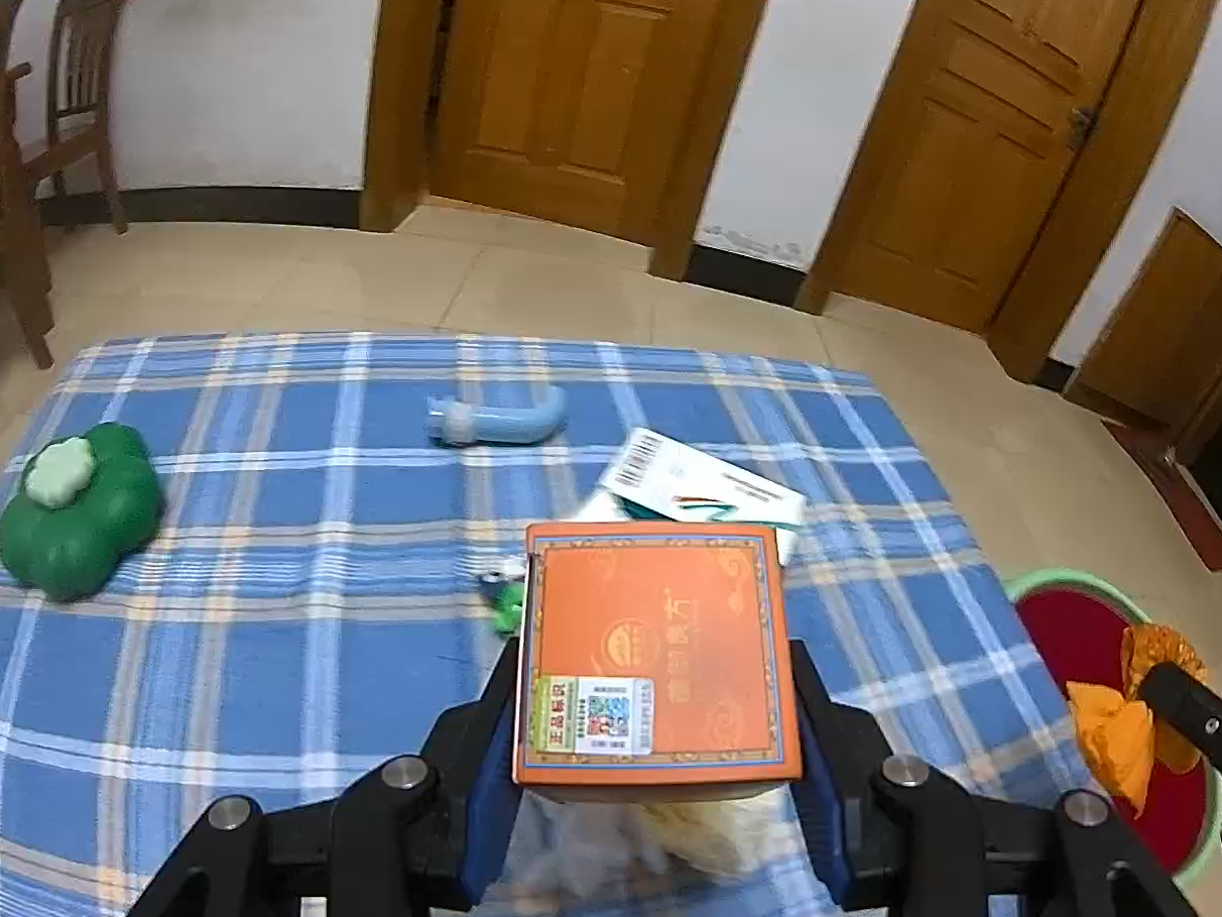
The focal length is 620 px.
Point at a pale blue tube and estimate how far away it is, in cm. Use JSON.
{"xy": [450, 422], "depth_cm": 27.7}
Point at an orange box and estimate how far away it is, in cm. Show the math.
Position in the image: (657, 685)
Opposite edges: (521, 660), (787, 660)
Apparent span = 787 − 521 = 266 px
True span ≈ 4.4 cm
Depth = focal length × true span ÷ apparent span = 620 × 4.4 ÷ 266 = 10.3 cm
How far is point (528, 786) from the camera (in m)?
0.09
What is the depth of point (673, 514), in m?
0.27
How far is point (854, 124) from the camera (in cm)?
138.6
